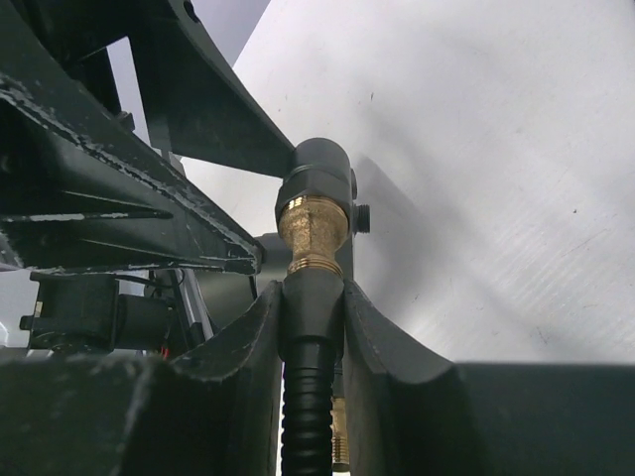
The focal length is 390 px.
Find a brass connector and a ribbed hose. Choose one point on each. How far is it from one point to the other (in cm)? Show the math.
Brass connector: at (314, 223), depth ≈ 13.9 cm
Ribbed hose: at (308, 433), depth ≈ 9.6 cm
Offset across the image ≈ 5.5 cm
Depth offset = 13.9 − 9.6 = 4.3 cm
Total distance = √(offset across the image² + depth offset²) = √(5.5² + 4.3²) = 7.0 cm
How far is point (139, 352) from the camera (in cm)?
44.3
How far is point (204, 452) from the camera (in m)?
0.05
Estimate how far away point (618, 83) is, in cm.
19.6
